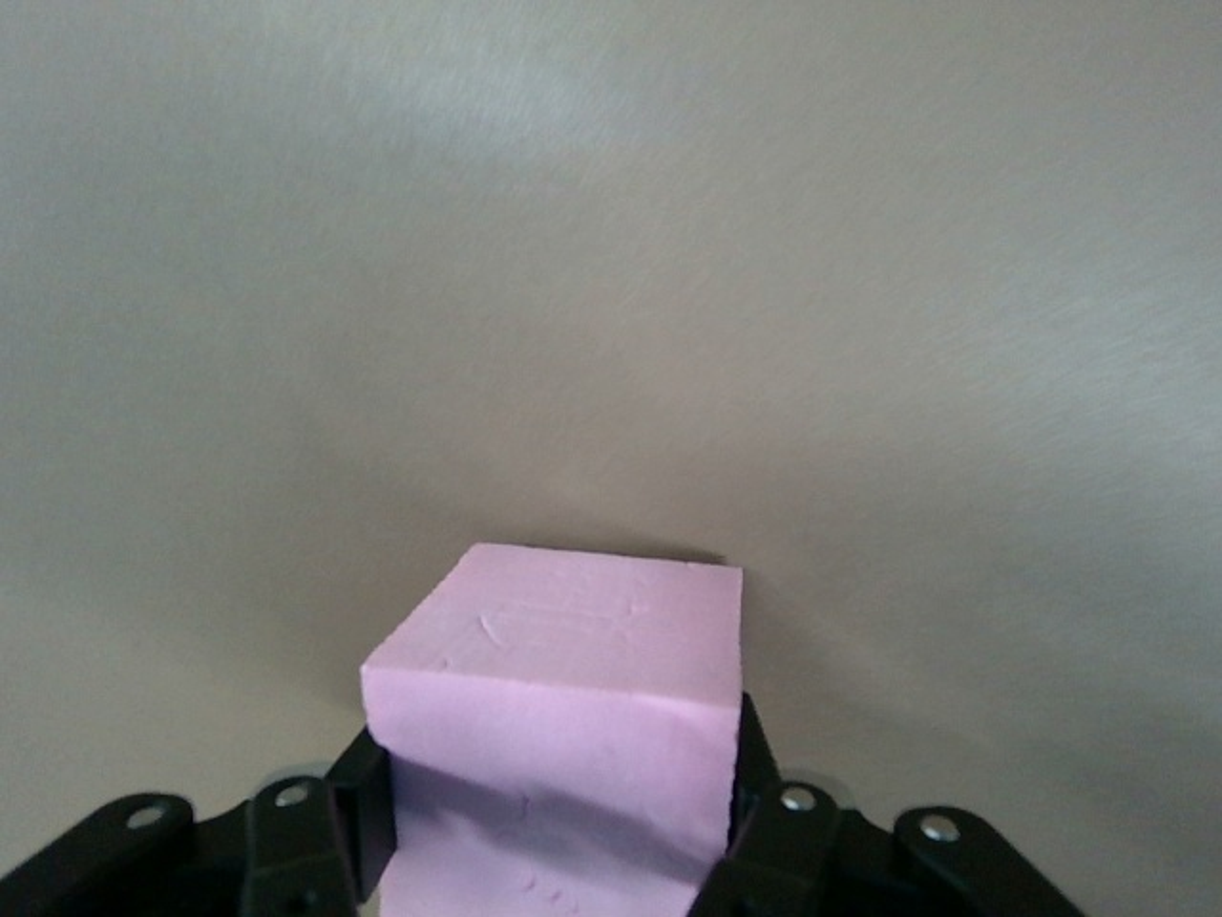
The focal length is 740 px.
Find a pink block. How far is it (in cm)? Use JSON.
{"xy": [554, 698], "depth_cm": 11.8}
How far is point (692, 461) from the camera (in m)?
0.169
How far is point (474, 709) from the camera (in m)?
0.120
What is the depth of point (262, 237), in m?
0.172
